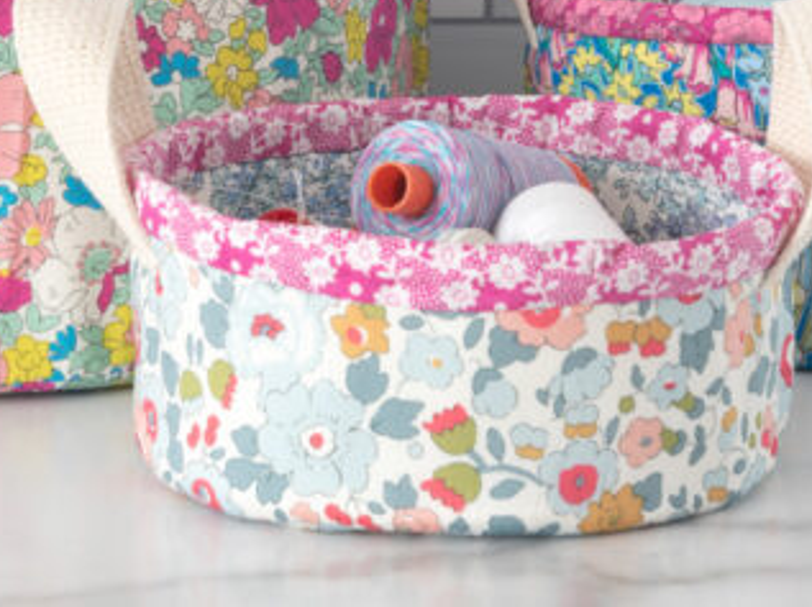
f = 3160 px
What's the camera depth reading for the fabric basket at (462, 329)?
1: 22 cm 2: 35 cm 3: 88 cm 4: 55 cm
3
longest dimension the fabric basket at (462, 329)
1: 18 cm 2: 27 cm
1
